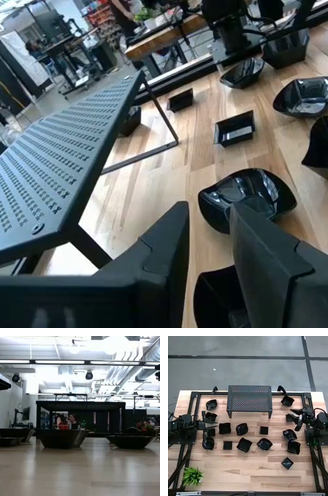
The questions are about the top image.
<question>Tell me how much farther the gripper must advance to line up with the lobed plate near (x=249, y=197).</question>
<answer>17.3 cm</answer>
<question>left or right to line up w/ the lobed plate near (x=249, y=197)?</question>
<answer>right</answer>
